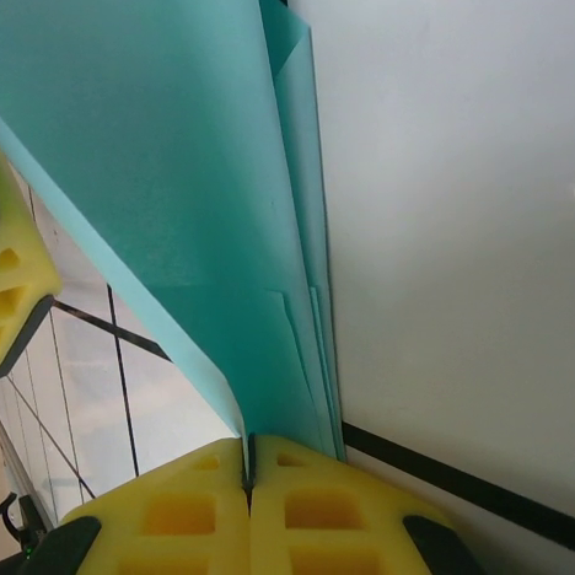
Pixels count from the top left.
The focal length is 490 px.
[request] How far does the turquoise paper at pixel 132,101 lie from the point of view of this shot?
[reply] 7.3 cm
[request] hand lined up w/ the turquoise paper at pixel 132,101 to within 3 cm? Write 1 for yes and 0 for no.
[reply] 0
